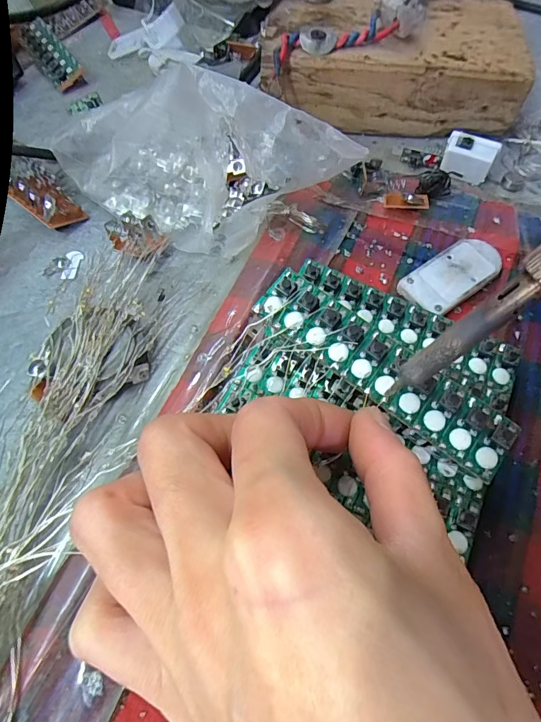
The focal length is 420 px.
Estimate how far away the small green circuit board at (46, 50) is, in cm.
27.0
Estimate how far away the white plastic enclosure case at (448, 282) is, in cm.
19.2
